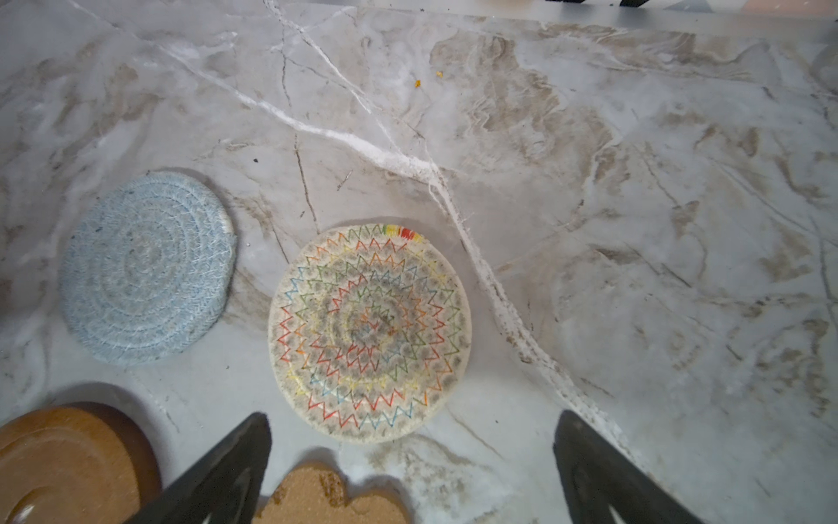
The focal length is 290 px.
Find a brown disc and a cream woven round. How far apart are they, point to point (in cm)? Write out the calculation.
Brown disc: at (77, 455), depth ≈ 14.6 cm
Cream woven round: at (371, 317), depth ≈ 15.7 cm
Offset across the image ≈ 15.8 cm
Depth offset = 15.7 - 14.6 = 1.1 cm
Distance = sqrt(offset across the image^2 + depth offset^2) = sqrt(15.8^2 + 1.1^2) = 15.8 cm
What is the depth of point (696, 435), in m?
0.138
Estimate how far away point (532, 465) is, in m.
0.139
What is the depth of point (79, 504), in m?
0.144
